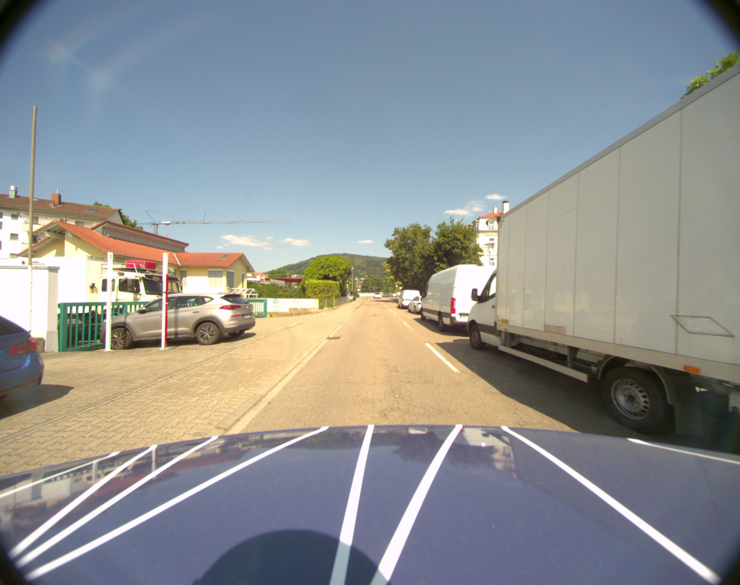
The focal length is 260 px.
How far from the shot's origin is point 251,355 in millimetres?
6922

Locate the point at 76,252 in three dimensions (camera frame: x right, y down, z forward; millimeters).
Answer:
(-29054, -4175, 25630)

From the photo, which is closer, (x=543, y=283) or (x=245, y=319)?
(x=543, y=283)

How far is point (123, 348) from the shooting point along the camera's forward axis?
7.79 meters

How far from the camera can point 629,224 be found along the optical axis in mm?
2775

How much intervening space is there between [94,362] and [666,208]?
35.3ft

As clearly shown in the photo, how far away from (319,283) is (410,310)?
9.64 m

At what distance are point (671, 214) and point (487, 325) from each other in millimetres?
4351

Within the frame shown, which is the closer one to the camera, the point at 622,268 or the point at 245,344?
the point at 622,268

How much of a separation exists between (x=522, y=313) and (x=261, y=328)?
12.1 metres

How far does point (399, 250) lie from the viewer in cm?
4213

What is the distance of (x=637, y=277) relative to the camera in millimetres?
2694

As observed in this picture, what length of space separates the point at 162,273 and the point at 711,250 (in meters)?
15.8

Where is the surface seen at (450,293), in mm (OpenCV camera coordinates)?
(2948, -85, 9629)

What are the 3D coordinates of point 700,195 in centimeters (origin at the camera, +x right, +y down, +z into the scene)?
(277, -84, 218)

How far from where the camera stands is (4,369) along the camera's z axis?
10.4ft

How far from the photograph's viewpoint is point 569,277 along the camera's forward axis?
3.59 metres

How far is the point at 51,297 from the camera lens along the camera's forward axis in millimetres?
7083

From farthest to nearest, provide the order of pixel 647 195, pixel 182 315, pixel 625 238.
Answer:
1. pixel 182 315
2. pixel 625 238
3. pixel 647 195

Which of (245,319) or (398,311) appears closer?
(245,319)

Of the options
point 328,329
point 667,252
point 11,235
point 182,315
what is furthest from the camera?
point 11,235

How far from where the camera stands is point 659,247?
248 centimetres

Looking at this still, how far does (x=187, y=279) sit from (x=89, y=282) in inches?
1051
